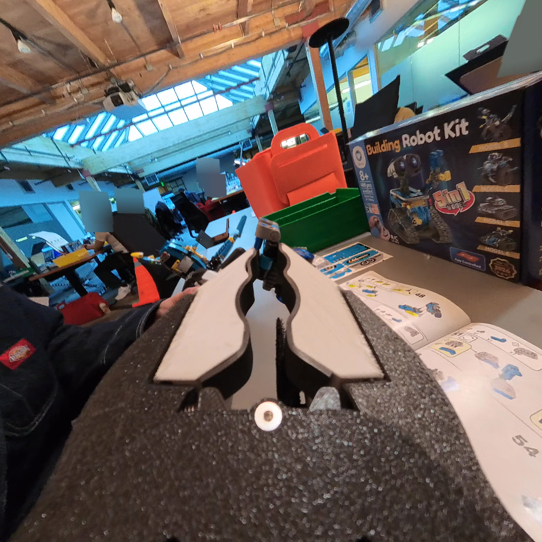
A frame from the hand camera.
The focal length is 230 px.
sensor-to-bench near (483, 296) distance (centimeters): 29.3
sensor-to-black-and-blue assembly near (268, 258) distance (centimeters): 14.0
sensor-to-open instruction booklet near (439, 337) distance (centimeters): 25.8
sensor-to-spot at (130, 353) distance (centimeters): 7.0
